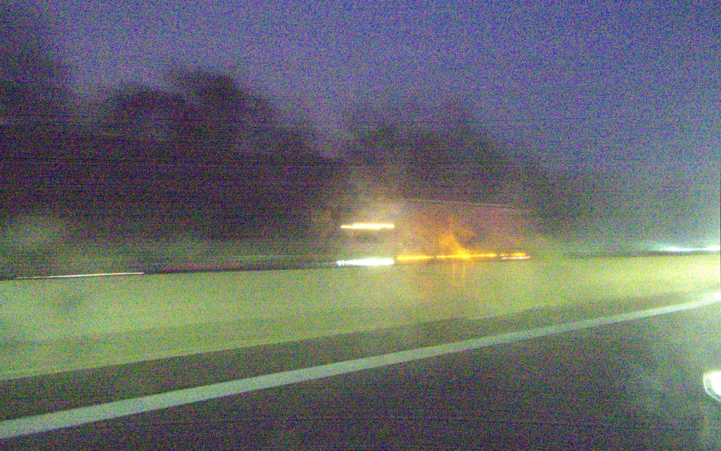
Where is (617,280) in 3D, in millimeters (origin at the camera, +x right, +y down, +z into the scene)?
(6190, 1211, 8989)

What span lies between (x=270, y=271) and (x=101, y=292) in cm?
190

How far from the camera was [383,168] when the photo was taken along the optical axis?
49.6 metres

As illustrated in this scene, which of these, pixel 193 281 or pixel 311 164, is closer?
pixel 193 281

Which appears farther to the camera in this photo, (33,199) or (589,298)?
(33,199)

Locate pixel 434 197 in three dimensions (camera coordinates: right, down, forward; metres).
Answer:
(4.21, -1.73, 21.84)

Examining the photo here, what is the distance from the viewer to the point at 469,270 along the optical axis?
6.82 metres

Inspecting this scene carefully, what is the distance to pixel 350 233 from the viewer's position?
3448cm

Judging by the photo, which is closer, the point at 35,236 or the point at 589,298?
the point at 589,298

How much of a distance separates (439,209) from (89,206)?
945 inches

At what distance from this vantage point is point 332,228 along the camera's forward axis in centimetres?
3408

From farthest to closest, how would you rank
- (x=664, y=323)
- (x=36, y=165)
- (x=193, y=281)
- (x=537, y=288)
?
(x=36, y=165)
(x=537, y=288)
(x=664, y=323)
(x=193, y=281)

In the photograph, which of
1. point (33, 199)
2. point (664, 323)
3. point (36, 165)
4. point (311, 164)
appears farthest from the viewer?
point (311, 164)

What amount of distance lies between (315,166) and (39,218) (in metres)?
26.7

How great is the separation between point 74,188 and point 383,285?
2803cm

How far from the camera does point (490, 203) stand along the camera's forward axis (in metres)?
24.0

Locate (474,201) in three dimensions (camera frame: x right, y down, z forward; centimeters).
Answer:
(709, -163, 2351)

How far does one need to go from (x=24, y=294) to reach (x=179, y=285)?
4.67 feet

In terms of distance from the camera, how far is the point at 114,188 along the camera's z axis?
2709 centimetres

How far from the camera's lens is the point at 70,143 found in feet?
109

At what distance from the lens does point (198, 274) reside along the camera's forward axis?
4.62 metres

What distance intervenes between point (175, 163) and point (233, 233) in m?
13.5

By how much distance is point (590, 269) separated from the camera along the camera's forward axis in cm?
857
